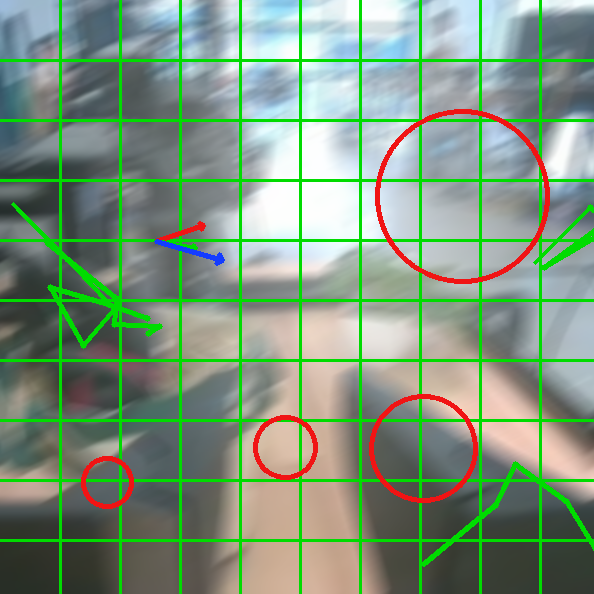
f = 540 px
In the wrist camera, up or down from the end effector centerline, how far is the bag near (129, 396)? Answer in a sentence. For the arm to point straight at the bag near (129, 396), its up/down shift in the gripper's own frame is 4.1 inches down.
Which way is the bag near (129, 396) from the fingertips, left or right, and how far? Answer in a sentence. Measured sideways from the fingers, the position of the bag near (129, 396) is 2.9 inches left.
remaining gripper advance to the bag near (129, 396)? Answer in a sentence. Looking down the gripper's axis, the fingertips are behind the bag near (129, 396) by 6.7 inches.
